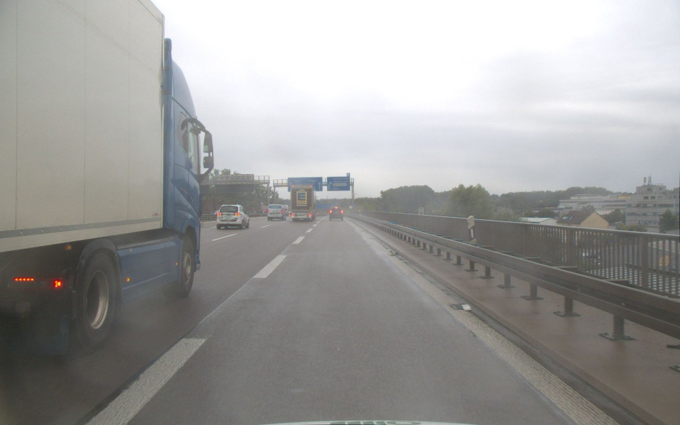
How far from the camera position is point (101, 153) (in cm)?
583

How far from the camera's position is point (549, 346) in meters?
6.10

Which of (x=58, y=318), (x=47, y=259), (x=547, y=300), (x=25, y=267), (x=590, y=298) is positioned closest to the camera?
(x=25, y=267)

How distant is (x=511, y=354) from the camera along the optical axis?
239 inches

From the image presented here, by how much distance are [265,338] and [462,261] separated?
8383 millimetres

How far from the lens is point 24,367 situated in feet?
14.7

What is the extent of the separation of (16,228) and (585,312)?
6638mm

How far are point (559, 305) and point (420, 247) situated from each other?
39.5 feet

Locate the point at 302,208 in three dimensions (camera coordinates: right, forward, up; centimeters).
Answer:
(-483, 6467, 5)

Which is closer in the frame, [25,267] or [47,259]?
[25,267]

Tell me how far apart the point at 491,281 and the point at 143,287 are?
21.6 ft

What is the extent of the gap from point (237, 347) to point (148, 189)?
258 cm

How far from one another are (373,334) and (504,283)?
171 inches

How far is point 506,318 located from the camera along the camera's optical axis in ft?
25.2

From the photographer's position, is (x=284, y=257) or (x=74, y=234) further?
(x=284, y=257)

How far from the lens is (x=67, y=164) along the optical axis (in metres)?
5.09

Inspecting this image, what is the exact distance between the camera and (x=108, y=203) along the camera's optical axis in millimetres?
6032

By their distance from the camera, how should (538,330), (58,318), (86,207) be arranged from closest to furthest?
(58,318)
(86,207)
(538,330)

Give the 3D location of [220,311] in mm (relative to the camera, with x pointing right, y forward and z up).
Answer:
(-1915, 8722, -1490)

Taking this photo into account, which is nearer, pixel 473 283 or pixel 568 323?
pixel 568 323

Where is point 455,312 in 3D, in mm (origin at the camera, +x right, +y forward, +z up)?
(1671, 8670, -1495)

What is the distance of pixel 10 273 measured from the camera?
4.26 meters

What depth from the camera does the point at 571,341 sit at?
20.3 ft
